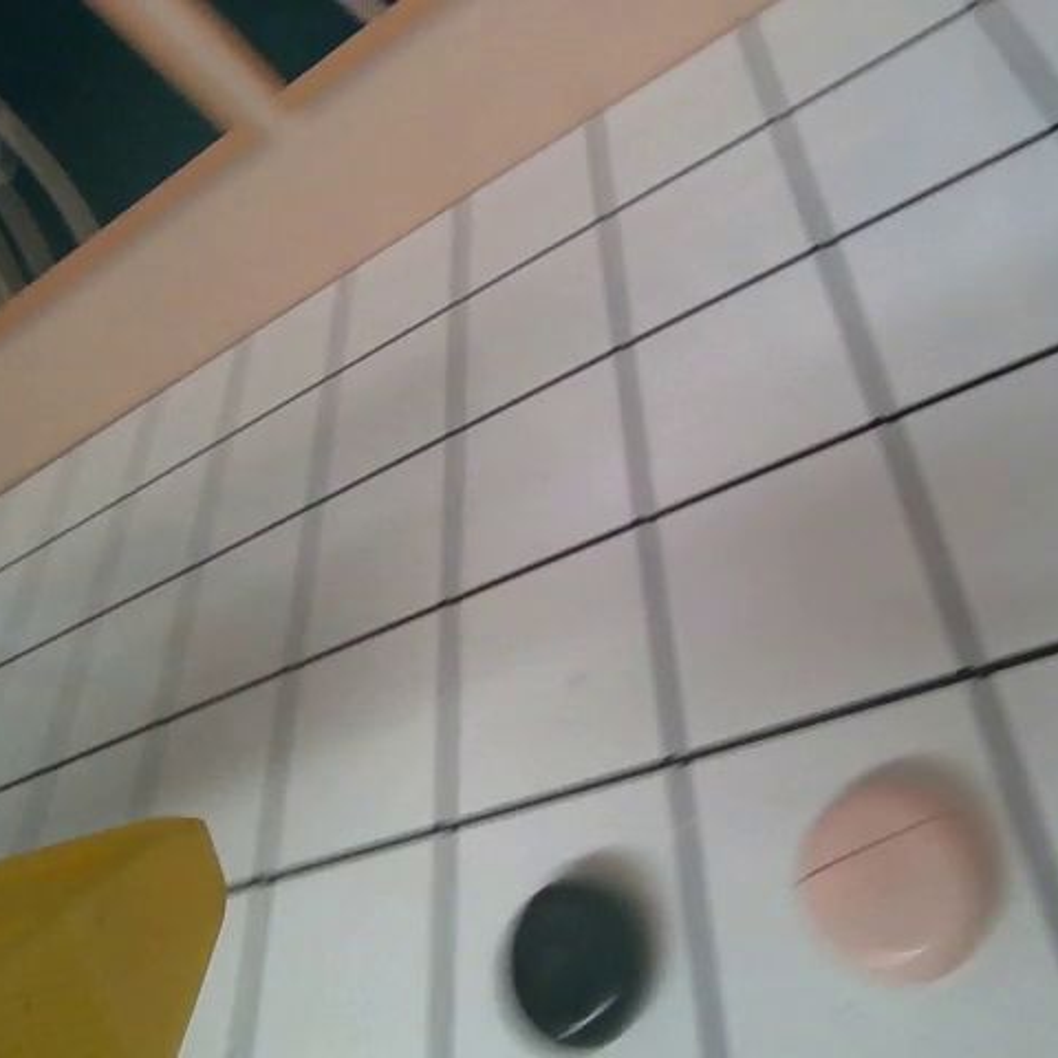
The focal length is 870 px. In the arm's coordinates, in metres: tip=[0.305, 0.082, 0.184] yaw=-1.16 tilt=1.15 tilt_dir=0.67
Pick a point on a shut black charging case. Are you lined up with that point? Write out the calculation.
Shut black charging case: pixel (585, 962)
Spot straight below the gripper: (999, 1017)
Offset right in the picture ≈ -0.111 m
Offset up in the picture ≈ 0.022 m
Picture right, in the arm's axes = (cos(yaw), sin(yaw)) = (cos(-1.16), sin(-1.16)) = (0.399, -0.917)
Picture up, in the arm's axes = (-sin(yaw), cos(yaw)) = (0.917, 0.399)
Move = offset right × picture right + offset up × picture up = -0.111 × (0.399, -0.917) + 0.022 × (0.917, 0.399) = (-0.024, 0.111) m
New position = tip + move = (0.305, 0.082) + (-0.024, 0.111) = (0.281, 0.193) m
Distance to move = √((-0.024)² + 0.111²) = 0.114 m
Lined up (within 0.02 m)? 0.114 ≥ 0.02, so no
